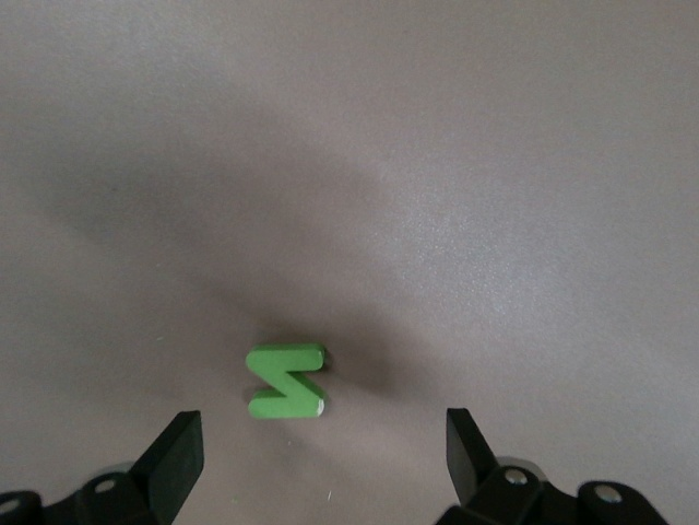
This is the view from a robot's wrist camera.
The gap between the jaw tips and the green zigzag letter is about 1.7 cm.
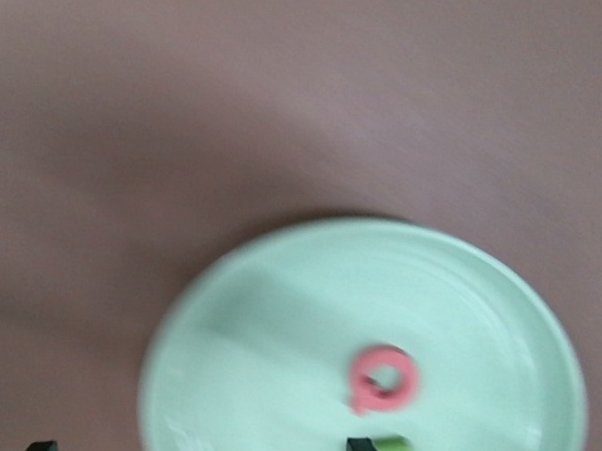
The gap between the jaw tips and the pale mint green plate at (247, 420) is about 8.9 cm.
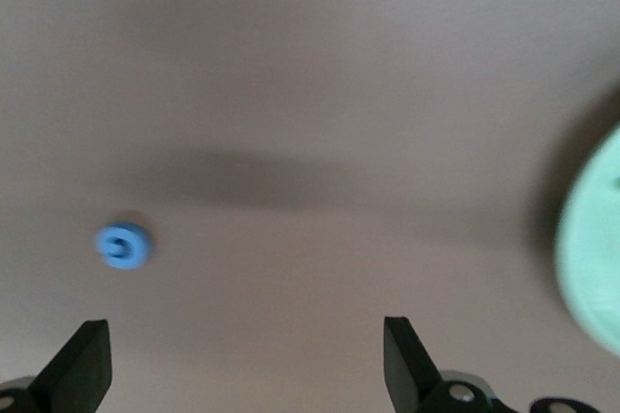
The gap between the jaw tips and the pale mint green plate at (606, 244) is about 22.8 cm.
